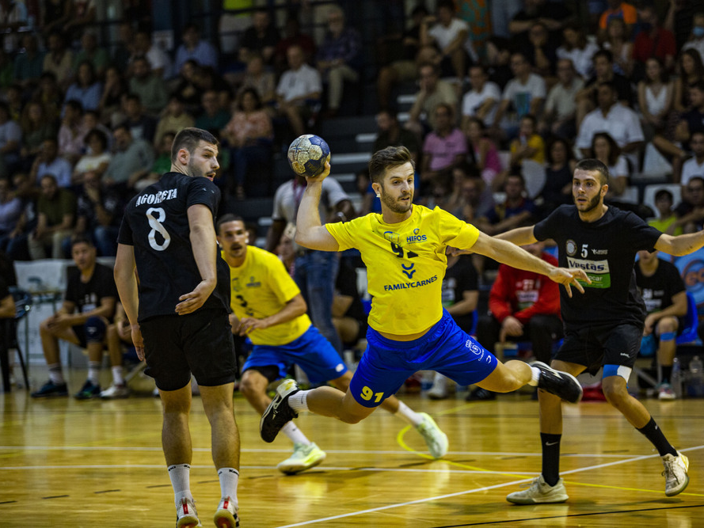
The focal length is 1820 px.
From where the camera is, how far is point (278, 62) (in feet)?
105

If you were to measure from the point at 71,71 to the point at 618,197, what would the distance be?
15.2m

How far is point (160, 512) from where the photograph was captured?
10842 mm

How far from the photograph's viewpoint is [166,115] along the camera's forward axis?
103 feet

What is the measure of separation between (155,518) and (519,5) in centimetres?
2133

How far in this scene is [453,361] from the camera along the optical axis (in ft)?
33.7

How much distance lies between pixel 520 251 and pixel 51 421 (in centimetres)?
1032

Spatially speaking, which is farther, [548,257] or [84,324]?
[84,324]

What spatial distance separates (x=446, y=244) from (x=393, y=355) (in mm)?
689

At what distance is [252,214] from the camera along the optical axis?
97.4 feet

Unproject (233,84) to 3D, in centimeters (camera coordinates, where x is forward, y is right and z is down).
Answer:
(3339, -218, -330)

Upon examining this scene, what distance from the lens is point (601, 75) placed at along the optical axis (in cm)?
2592

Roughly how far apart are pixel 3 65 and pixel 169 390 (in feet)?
94.6

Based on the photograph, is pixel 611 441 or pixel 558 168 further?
pixel 558 168

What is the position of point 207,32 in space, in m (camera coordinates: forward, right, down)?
(36.05, -2.87, -4.59)

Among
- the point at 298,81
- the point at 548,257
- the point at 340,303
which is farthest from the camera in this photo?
the point at 298,81

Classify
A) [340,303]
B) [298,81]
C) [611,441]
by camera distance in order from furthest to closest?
[298,81], [340,303], [611,441]

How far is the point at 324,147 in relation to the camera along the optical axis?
33.5 feet

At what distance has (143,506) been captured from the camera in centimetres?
1121

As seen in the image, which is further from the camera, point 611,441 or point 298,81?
point 298,81

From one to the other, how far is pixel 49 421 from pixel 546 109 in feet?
34.9

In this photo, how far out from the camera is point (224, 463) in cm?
951

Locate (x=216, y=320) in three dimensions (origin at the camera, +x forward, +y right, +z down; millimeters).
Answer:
(9645, -717, 298)
